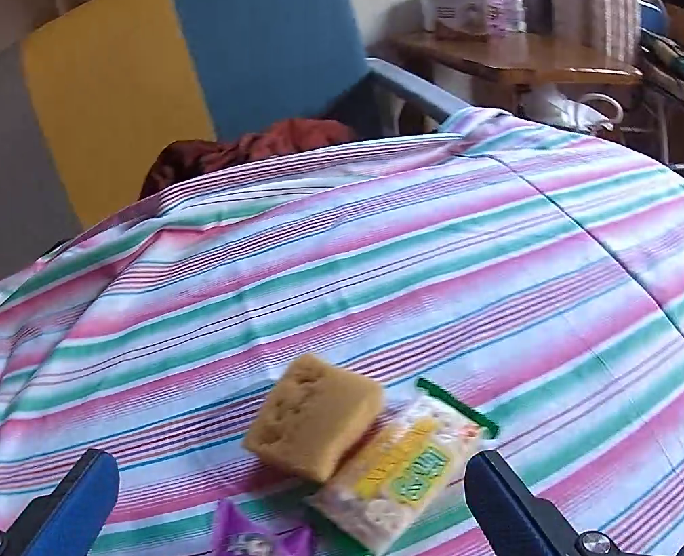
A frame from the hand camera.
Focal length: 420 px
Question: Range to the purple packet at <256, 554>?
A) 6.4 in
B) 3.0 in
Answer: A

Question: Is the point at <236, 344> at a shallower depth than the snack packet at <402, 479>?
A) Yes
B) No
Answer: B

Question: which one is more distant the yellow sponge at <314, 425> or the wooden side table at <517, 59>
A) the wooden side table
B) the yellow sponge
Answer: A

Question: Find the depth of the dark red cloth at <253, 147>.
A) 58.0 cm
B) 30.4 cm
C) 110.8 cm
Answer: A

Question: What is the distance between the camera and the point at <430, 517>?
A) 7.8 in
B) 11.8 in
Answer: A

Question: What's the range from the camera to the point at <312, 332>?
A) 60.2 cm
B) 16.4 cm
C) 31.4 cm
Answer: C

